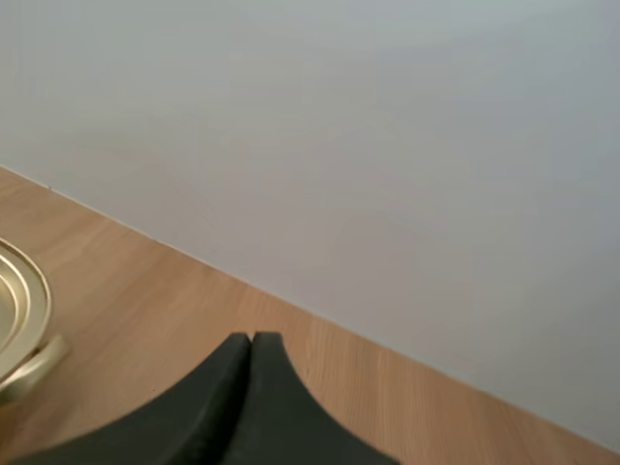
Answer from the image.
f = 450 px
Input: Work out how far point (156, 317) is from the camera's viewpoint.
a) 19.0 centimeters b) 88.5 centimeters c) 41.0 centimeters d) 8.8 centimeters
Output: c
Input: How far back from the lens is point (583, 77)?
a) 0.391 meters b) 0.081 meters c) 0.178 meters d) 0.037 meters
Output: a
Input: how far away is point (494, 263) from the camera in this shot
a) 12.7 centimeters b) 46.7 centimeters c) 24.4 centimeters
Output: b
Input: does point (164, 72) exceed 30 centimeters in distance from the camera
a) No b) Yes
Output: b
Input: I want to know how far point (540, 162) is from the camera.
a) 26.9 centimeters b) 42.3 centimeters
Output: b
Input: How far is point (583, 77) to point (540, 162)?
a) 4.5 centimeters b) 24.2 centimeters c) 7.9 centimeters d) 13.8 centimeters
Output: c
